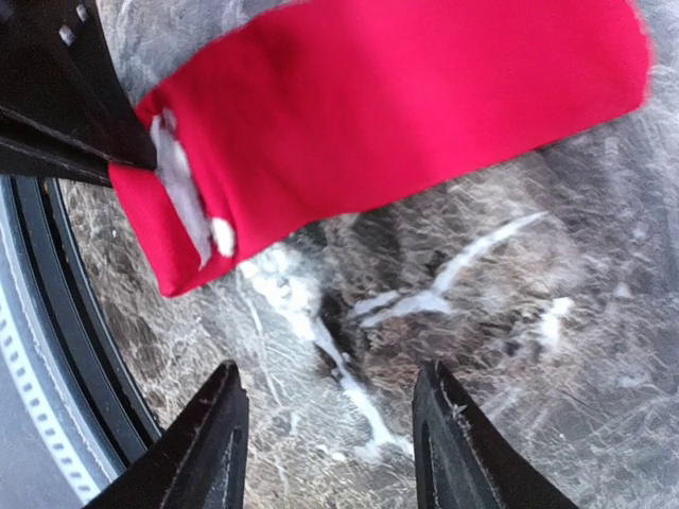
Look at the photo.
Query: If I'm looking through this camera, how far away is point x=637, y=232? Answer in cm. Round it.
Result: 9 centimeters.
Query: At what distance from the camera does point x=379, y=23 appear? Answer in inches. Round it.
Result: 4 inches.
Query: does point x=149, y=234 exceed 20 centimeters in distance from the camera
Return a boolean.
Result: False
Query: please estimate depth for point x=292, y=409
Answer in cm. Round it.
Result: 13 centimeters.
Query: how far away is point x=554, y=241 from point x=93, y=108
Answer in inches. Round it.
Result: 6 inches.
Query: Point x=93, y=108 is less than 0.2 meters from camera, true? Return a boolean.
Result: True
